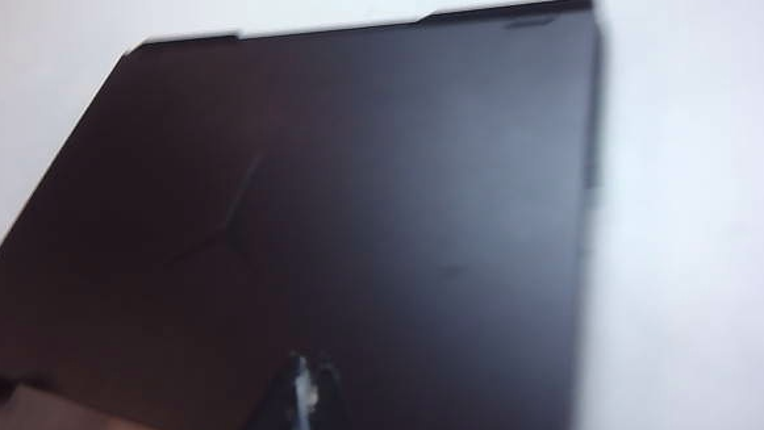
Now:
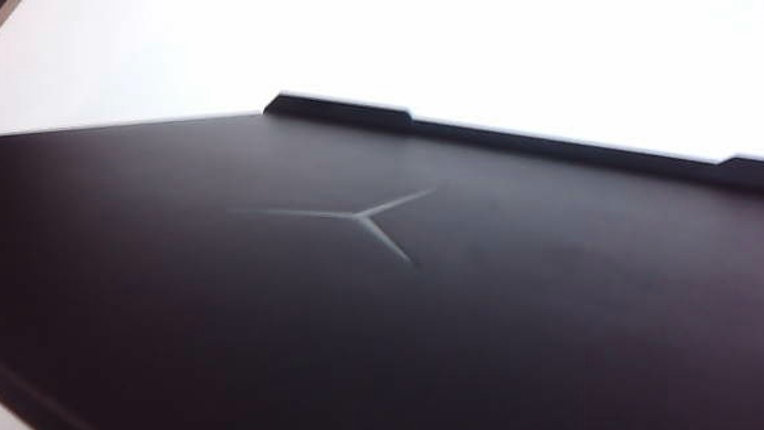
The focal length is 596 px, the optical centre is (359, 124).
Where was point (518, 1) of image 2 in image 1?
out of view
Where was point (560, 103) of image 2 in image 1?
out of view
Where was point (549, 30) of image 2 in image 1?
out of view
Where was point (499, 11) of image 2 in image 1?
out of view
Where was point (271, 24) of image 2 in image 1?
out of view
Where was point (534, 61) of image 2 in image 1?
out of view
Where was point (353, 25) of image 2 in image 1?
out of view
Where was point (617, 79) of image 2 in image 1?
out of view
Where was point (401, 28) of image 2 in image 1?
out of view
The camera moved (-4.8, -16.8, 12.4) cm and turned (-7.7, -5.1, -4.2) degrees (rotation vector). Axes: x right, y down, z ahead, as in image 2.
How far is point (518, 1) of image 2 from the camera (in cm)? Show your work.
In image 1: out of view, so can't triangulate
Estimated depth ≈ 38.5 cm
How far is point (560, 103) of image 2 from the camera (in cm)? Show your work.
In image 1: out of view, so can't triangulate
Estimated depth ≈ 32.9 cm
